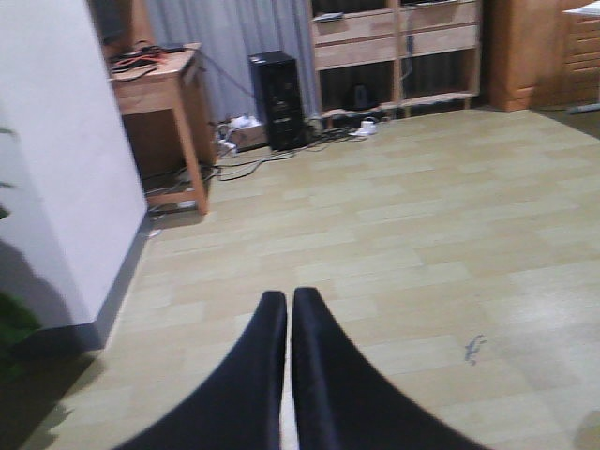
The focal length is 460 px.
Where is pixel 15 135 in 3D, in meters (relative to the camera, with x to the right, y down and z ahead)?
(-0.677, -0.174, 1.159)

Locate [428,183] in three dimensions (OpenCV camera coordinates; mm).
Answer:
(675, -108, 2251)

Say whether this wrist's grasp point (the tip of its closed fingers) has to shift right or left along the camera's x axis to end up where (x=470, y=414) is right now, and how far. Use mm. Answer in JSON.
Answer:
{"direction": "right", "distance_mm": 422}

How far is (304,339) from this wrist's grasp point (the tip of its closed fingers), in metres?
0.02

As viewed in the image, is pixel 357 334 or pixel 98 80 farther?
pixel 98 80

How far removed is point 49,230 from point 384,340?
3.214ft

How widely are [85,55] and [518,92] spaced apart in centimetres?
314.6

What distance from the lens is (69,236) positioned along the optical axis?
135.3cm

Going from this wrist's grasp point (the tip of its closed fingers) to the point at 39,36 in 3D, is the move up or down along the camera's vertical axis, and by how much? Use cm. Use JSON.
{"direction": "up", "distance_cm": 51.9}

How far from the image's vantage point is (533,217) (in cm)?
183.1

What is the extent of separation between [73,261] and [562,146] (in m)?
2.33

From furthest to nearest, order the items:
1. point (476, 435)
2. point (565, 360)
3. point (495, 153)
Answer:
1. point (495, 153)
2. point (565, 360)
3. point (476, 435)

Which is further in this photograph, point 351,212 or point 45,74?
point 351,212

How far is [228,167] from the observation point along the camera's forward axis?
2.86 meters

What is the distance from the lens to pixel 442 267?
63.56 inches

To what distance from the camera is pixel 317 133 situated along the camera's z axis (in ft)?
10.22

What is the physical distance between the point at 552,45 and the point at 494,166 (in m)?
1.77

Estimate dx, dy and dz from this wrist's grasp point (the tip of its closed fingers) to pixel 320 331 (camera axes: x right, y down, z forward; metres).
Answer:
(0.006, -0.004, -0.023)

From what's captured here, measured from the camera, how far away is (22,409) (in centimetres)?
129.1

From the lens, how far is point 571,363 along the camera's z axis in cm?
118.8

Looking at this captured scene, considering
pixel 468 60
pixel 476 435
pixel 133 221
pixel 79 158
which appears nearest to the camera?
pixel 476 435

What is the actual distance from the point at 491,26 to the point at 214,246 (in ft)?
9.57

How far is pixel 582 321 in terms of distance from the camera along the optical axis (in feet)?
4.29

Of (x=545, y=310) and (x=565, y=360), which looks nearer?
(x=565, y=360)

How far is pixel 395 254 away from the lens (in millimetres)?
1734

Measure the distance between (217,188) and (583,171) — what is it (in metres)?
1.79

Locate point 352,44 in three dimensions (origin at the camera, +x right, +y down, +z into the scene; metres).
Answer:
(0.471, -1.209, 3.496)
